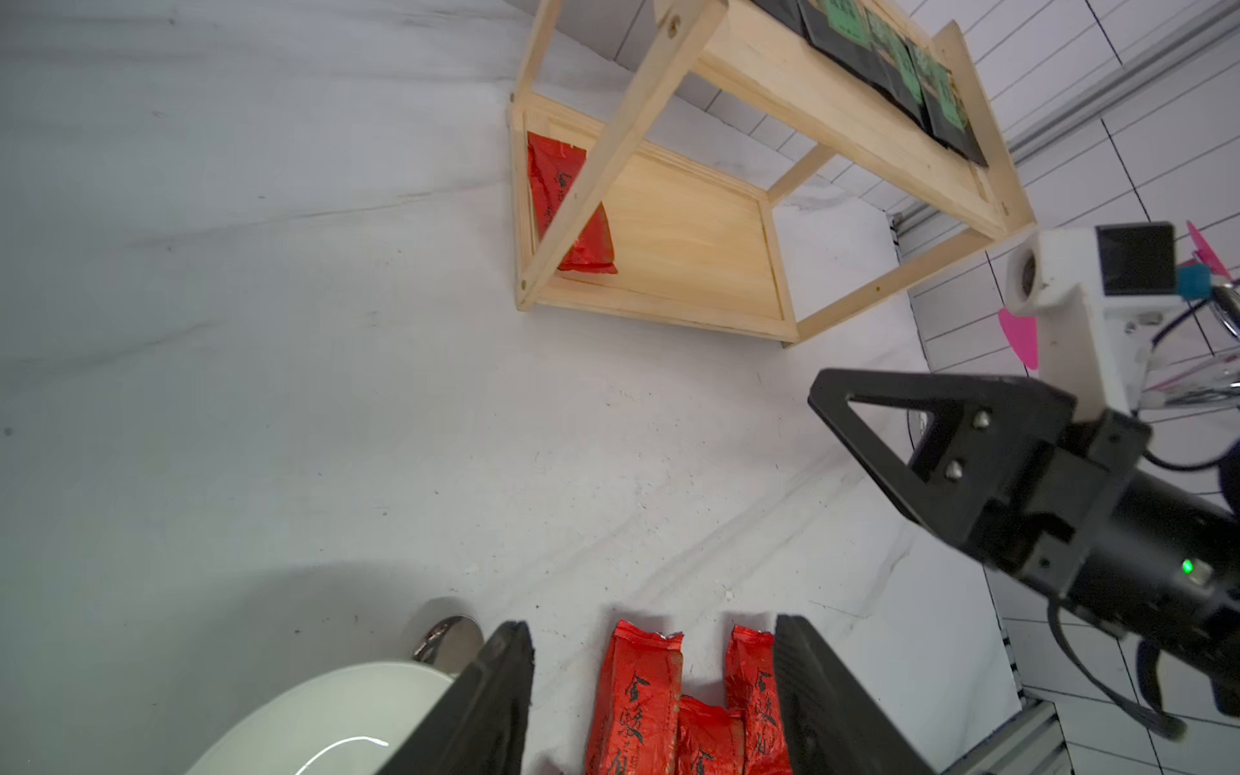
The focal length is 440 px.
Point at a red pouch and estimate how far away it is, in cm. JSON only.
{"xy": [630, 746], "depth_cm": 25.6}
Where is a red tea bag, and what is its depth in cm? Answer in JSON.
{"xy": [712, 728], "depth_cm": 28.8}
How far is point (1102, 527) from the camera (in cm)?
13.2
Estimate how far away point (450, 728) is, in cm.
6.4
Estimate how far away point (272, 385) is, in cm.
23.4
